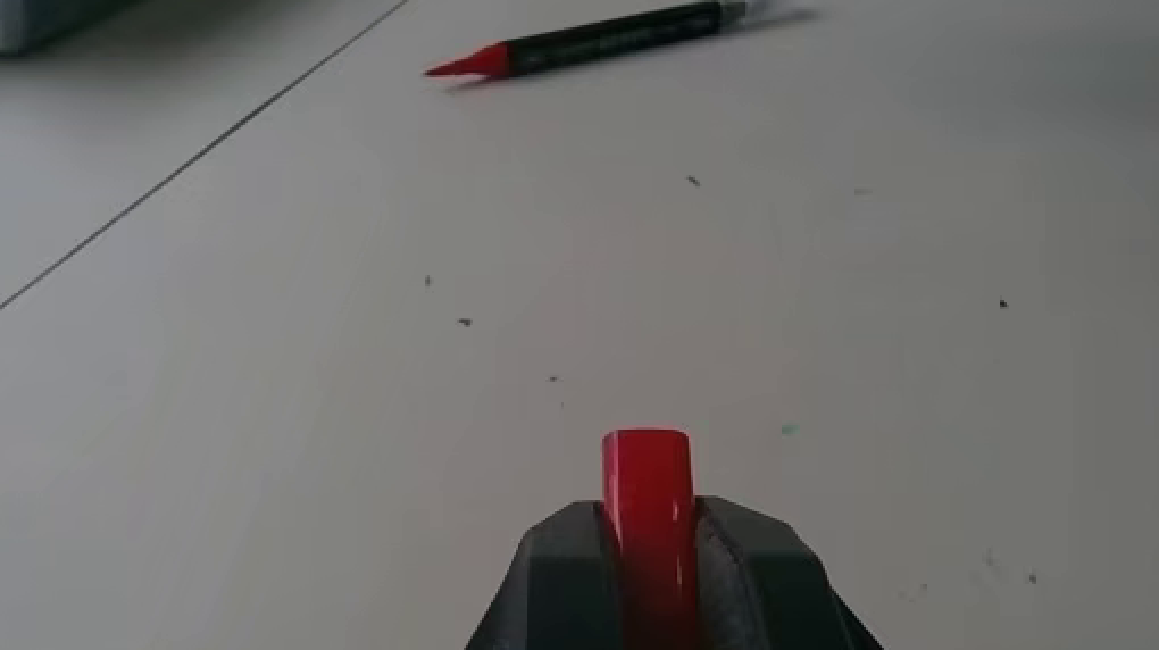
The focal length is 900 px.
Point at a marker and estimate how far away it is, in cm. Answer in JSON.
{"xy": [576, 46], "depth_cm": 28.3}
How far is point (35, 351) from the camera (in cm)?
20.2
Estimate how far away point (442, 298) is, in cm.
20.5
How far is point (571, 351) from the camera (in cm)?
19.1
